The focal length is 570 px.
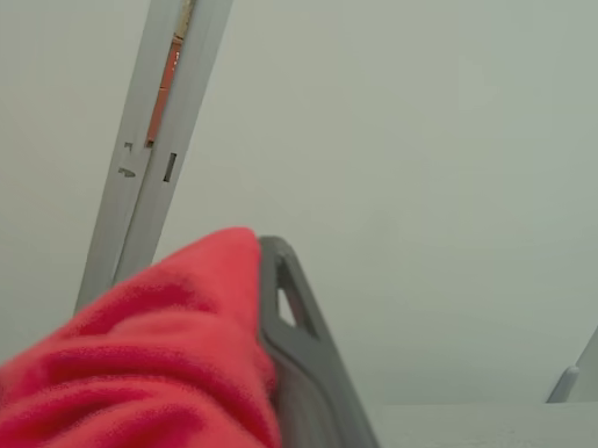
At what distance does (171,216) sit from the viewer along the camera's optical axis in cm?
67.3

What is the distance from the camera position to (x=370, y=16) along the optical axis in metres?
0.69

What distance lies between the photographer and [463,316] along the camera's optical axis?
3.313ft

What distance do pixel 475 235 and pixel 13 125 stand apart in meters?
0.70

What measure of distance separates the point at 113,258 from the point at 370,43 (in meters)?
0.41

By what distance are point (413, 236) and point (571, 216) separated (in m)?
0.34

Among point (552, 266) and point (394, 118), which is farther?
point (552, 266)

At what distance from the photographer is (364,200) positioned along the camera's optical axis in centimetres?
80.0

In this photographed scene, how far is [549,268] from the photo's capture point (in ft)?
3.50

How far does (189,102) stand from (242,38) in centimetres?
9.2

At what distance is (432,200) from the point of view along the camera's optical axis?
2.821 feet

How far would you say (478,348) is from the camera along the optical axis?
42.14 inches

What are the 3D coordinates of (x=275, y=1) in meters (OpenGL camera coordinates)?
(-0.025, 0.246, -0.622)

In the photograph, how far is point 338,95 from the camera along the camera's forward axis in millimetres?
711

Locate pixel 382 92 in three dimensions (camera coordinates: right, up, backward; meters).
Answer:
(0.106, 0.169, -0.739)

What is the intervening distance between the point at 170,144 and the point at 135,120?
0.167ft

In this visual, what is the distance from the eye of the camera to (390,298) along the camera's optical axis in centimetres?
90.9

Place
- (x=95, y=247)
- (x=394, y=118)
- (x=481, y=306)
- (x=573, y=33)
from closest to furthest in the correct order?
(x=95, y=247) → (x=394, y=118) → (x=573, y=33) → (x=481, y=306)

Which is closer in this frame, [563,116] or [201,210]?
[201,210]

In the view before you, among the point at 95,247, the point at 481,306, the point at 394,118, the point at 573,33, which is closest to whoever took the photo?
the point at 95,247

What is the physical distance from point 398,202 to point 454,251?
161 millimetres

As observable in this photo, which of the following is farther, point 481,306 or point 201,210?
point 481,306

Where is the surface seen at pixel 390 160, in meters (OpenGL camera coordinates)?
(0.124, 0.086, -0.791)
